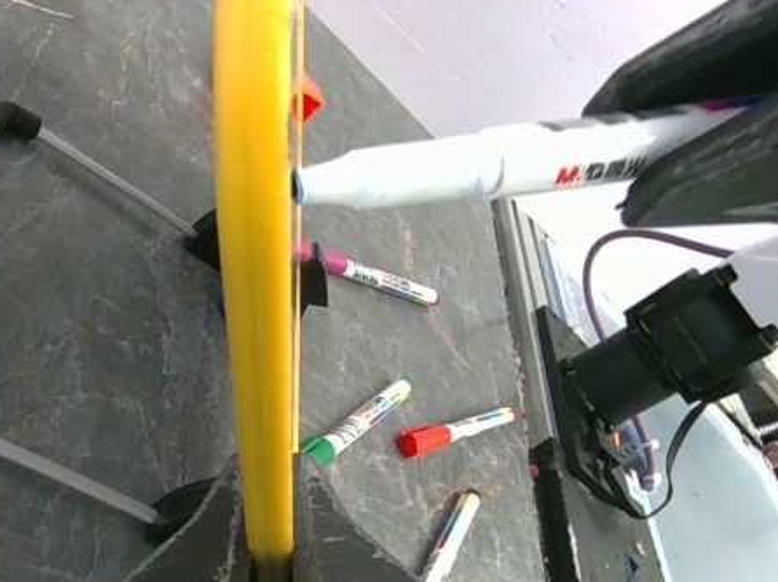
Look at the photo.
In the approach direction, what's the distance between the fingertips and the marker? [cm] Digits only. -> 0.8
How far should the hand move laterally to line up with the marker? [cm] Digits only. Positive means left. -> -2.8
